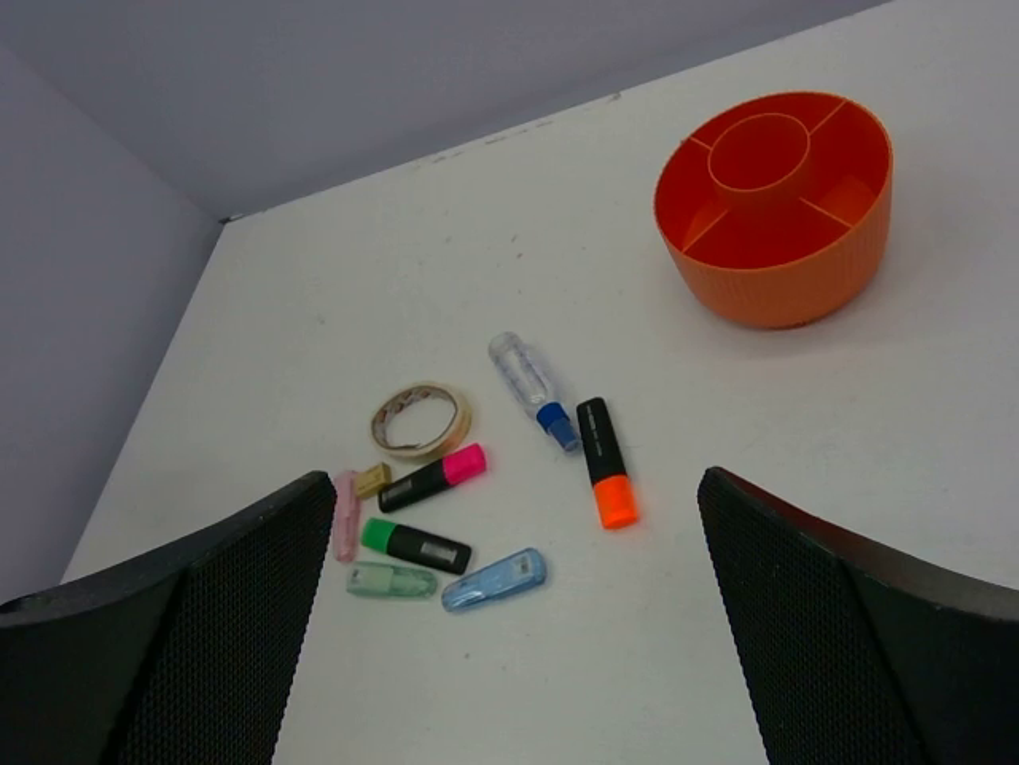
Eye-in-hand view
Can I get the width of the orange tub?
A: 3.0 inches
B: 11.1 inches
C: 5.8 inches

C

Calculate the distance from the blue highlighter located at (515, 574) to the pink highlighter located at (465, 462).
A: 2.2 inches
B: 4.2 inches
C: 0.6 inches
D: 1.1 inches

B

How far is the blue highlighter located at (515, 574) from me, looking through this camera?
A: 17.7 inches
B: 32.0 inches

A

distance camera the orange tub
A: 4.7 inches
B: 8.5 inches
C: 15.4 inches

C

